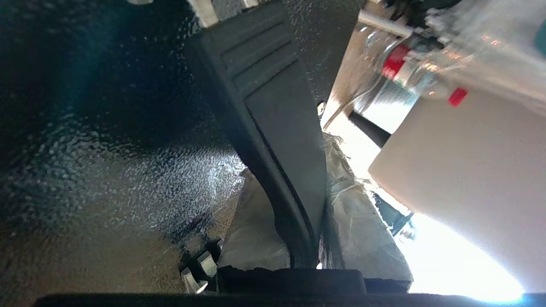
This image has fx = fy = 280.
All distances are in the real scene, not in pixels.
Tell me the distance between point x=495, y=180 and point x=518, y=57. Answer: 26.9 cm
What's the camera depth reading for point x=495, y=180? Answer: 52.5 cm
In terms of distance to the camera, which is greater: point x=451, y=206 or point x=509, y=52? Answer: point x=451, y=206
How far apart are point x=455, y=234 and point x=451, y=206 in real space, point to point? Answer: 6.2 cm
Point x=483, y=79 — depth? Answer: 39.1 cm
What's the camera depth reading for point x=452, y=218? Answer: 58.5 cm
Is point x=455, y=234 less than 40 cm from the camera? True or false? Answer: false
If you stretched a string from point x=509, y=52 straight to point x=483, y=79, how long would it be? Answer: 4.7 cm
